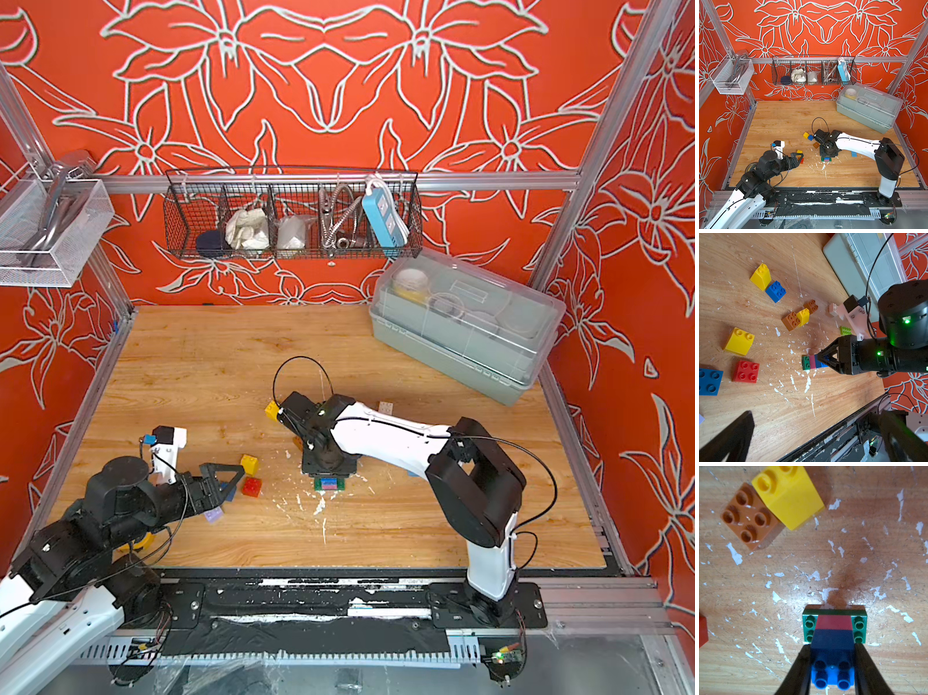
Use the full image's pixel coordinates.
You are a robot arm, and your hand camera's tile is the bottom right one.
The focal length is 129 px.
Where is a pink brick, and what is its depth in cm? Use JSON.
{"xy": [833, 622], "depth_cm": 11.0}
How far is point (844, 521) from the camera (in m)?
0.105
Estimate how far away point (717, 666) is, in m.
0.164
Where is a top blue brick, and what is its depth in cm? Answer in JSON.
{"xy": [833, 671], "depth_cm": 8.2}
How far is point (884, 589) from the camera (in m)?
0.121
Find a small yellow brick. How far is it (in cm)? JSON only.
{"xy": [788, 495], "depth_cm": 7.9}
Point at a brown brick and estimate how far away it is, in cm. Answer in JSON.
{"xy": [746, 517], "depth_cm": 8.8}
